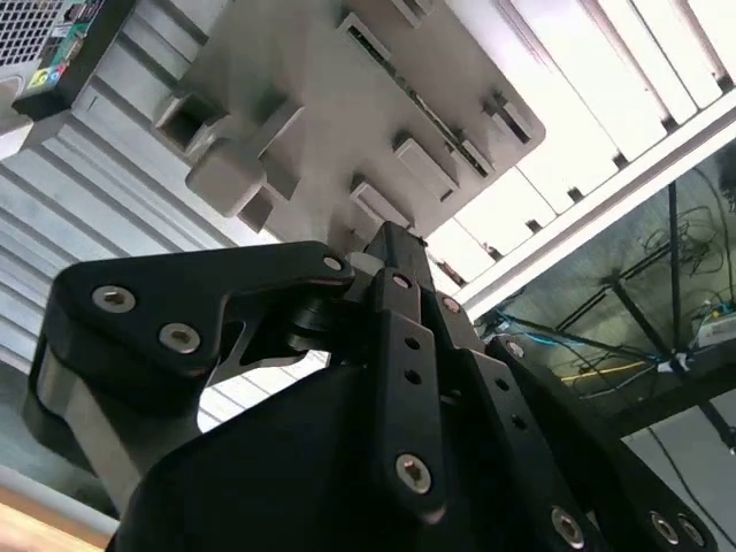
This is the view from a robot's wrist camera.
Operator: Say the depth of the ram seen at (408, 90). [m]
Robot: 0.315
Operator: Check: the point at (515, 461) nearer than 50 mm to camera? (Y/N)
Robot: N
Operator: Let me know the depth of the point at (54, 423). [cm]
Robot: 8.2
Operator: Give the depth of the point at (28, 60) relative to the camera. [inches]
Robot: 10.5
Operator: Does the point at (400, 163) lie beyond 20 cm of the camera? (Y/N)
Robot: Y
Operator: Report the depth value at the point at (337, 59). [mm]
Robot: 312
